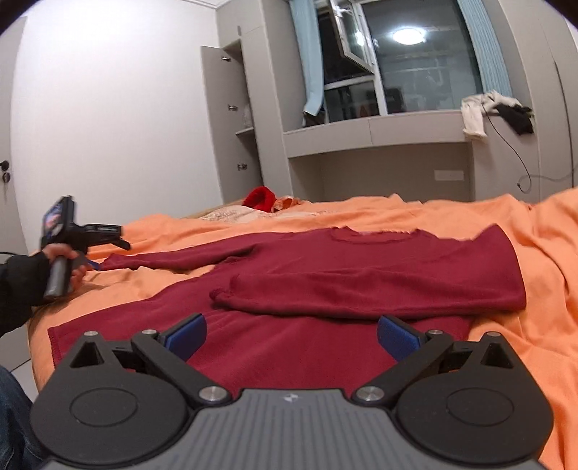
1. Is point (359,77) farther from the camera than point (113,299)?
[a] No
[b] Yes
b
2. Could you check which is nearer to the camera, point (284,125) or point (276,275)?
[a] point (284,125)
[b] point (276,275)
b
3. I'd like the distance from the camera to point (413,192).
[a] 3.68 meters
[b] 2.04 meters
b
4. Where along the depth axis is point (152,114), counting from the camera?
[a] 3.06 meters
[b] 0.83 meters
[c] 5.86 meters
[d] 1.60 meters
d
5. Depth of point (215,303) from the viewer?
[a] 0.16 meters
[b] 0.30 meters
b
